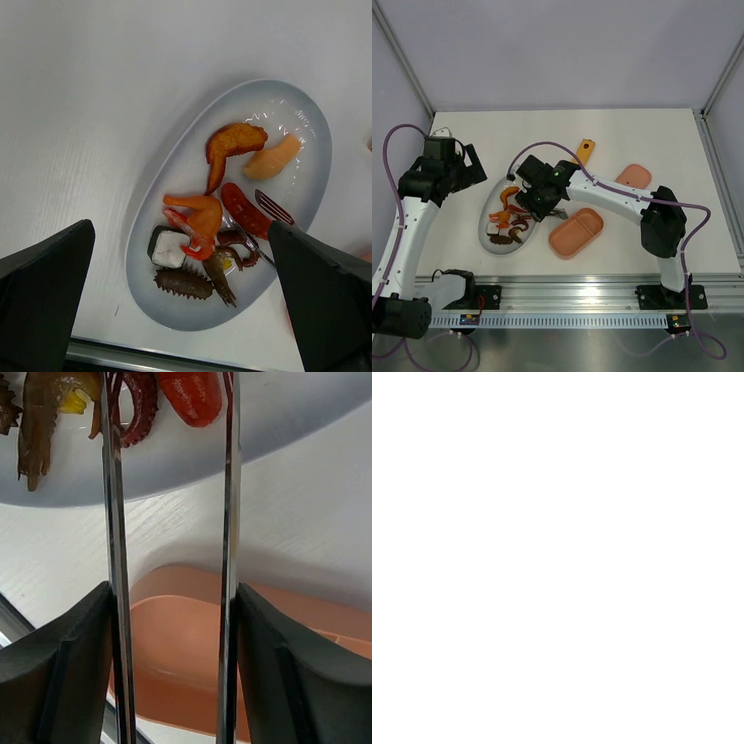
Robot, is the dark red curl near [138, 388] under 8 centimetres from your finger tips? Write 1 for yes and 0 for no.
=> 0
